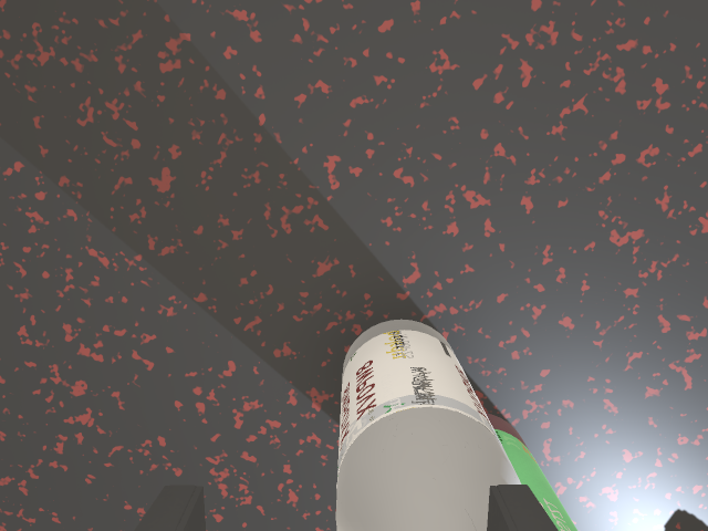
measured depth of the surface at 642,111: 21.4 cm
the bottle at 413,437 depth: 13.8 cm
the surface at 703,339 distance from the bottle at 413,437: 18.3 cm
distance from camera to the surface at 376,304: 23.3 cm
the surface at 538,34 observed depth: 20.7 cm
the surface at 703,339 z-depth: 23.7 cm
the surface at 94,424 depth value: 24.7 cm
